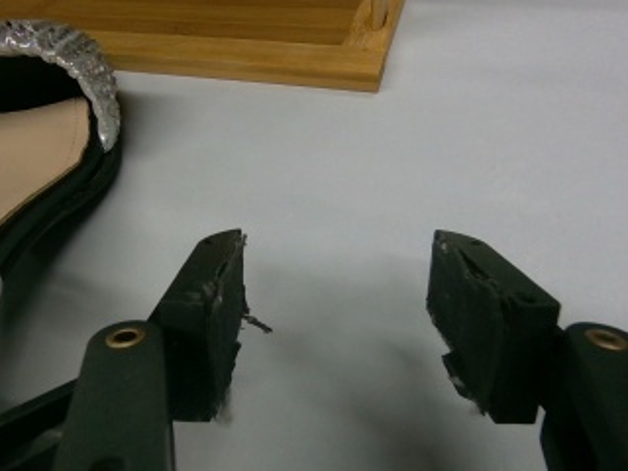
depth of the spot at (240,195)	6.4 inches
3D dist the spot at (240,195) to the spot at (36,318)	3.2 inches
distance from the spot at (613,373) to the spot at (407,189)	4.1 inches
